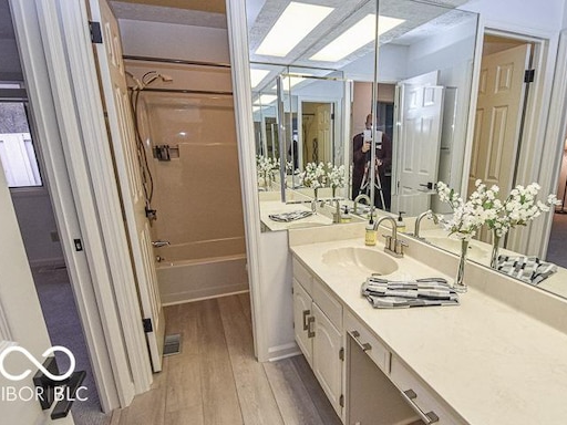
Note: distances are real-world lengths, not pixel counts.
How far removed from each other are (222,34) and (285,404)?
9.74ft

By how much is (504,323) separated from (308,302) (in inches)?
36.5

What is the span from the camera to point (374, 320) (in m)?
1.03

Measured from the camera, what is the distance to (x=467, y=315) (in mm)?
1021

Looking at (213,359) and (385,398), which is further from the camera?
(213,359)

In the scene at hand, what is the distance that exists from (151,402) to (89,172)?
132 cm

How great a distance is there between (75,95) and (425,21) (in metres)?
1.82

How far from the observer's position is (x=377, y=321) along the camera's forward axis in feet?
3.35

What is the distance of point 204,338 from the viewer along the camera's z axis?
234 cm

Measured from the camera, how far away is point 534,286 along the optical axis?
1001 mm

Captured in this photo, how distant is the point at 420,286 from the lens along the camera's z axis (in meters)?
1.18

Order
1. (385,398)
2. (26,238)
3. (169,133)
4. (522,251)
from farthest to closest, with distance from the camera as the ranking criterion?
1. (26,238)
2. (169,133)
3. (385,398)
4. (522,251)

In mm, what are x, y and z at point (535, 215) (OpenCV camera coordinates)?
(916, 10, 997)

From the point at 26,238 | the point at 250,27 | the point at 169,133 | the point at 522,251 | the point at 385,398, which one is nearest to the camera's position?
the point at 522,251

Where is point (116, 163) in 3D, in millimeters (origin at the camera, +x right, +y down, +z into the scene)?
(-865, -259, 1666)

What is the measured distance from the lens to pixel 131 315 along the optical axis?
176cm

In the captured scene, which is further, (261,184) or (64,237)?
(261,184)

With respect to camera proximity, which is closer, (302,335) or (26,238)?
(302,335)

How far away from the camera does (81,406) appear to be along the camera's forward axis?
5.94 feet

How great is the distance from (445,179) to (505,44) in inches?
24.1

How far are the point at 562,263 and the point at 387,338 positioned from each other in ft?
2.24

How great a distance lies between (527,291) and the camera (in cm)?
101

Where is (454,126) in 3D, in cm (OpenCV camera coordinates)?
(84, -42, 139)
